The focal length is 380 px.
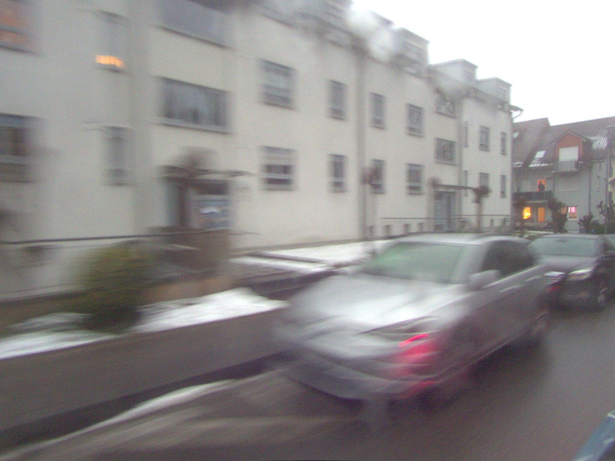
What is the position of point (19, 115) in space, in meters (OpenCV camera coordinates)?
(-6.36, -2.44, 8.50)

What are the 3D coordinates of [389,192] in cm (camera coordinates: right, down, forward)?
(366, -165, 1702)

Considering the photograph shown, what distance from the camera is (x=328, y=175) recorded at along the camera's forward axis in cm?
1461

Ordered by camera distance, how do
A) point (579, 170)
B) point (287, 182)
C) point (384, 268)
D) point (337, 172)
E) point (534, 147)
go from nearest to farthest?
point (384, 268) < point (287, 182) < point (337, 172) < point (579, 170) < point (534, 147)

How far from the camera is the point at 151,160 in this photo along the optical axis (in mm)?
10345

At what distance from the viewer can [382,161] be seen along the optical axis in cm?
1679

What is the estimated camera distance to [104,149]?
9.60 metres

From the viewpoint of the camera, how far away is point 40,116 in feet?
28.7

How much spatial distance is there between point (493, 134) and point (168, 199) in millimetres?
20246

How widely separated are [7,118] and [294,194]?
8058mm

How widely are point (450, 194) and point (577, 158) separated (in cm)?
2404

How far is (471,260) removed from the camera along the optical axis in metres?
4.03

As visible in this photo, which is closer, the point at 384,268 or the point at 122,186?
the point at 384,268

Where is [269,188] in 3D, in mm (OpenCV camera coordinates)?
(-1285, -1351, 12829)

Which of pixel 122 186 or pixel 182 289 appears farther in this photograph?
pixel 122 186

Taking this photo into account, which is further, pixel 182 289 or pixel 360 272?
pixel 182 289

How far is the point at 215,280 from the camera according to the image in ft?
23.4

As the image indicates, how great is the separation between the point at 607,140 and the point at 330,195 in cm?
3582

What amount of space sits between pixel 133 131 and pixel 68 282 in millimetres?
6180

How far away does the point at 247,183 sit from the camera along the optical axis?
479 inches

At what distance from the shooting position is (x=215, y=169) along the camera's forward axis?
11.6 meters

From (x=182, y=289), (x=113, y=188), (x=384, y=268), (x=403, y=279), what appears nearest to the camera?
(x=384, y=268)

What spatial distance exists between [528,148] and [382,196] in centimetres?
3120
